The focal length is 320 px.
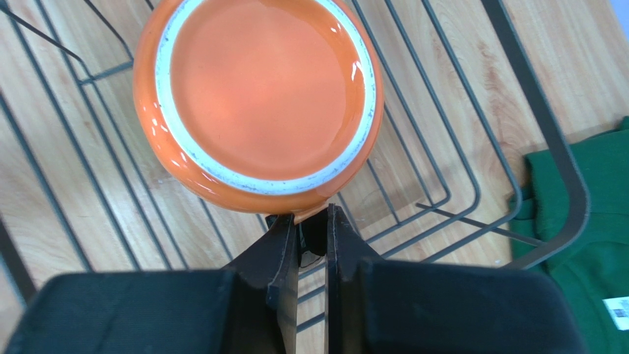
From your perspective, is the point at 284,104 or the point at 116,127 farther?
the point at 116,127

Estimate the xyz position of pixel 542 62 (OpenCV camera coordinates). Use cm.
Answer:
(20.4, -10.0, 27.6)

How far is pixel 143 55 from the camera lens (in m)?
0.091

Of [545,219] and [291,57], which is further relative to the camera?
[545,219]

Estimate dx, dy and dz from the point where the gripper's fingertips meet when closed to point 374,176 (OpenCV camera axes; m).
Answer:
(0.053, -0.016, 0.109)

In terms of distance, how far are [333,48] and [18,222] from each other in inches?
10.63

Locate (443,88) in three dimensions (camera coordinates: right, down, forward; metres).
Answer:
(0.113, -0.074, 0.267)

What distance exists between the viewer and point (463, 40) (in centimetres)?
27.0

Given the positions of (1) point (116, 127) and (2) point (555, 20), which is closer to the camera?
(1) point (116, 127)

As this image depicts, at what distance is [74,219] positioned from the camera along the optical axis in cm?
23.8

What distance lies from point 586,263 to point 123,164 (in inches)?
14.79

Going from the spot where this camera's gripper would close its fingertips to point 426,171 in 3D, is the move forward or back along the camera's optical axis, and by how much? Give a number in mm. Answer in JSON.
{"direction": "forward", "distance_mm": 114}

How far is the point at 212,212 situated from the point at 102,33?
0.162 meters

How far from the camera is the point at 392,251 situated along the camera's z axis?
0.839 ft

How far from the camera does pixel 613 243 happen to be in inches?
9.96

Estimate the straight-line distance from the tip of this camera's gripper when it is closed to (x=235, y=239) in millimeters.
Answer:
120

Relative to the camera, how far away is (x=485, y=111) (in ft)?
0.887

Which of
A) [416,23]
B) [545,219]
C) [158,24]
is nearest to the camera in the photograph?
[158,24]

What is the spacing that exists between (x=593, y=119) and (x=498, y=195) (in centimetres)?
11.2

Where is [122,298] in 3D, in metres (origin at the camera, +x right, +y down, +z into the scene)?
(-0.019, 0.013, 0.032)

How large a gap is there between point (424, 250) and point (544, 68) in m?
0.192

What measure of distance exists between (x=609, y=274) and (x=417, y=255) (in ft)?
0.499

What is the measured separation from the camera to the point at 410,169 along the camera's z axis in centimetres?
26.2

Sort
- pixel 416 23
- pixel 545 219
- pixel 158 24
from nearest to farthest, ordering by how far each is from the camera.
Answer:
pixel 158 24
pixel 545 219
pixel 416 23

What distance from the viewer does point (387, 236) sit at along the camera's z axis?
0.855 ft

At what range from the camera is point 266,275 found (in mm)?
72

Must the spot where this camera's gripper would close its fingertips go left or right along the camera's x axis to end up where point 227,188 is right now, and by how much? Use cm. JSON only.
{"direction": "left", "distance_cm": 2.5}
